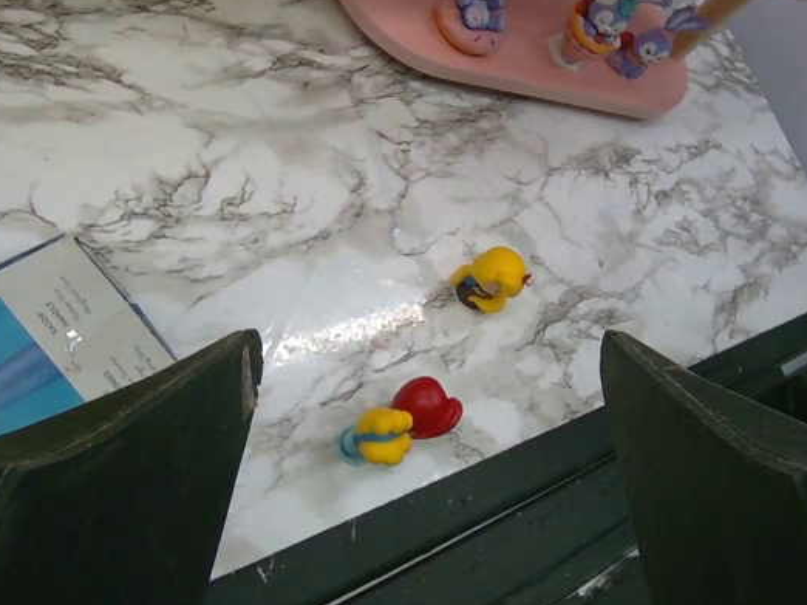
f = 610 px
> The bottom tier at pixel (390,0), the yellow toy at pixel (497,276): which is nearer to the fingertips? Tell me briefly.
The nearer one: the yellow toy.
